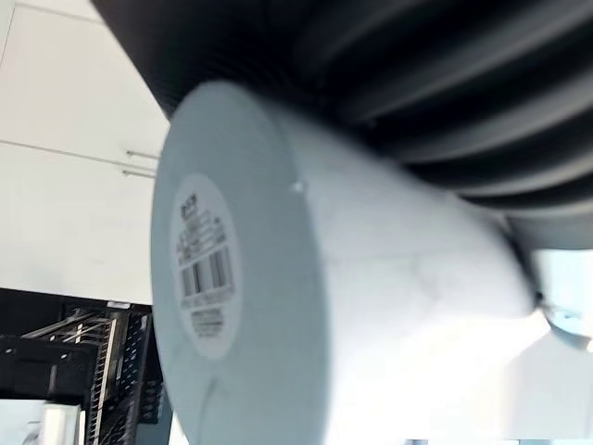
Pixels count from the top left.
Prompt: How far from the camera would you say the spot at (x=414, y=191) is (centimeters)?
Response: It's roughly 5.9cm from the lens.

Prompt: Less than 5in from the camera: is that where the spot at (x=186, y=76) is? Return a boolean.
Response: true

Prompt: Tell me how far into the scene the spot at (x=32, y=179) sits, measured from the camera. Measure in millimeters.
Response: Depth: 696mm.

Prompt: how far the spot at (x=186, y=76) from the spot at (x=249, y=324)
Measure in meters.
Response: roughly 0.062m

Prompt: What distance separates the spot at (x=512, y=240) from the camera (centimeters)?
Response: 6.9cm or so.

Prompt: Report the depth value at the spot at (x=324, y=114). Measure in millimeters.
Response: I'd say 60mm.

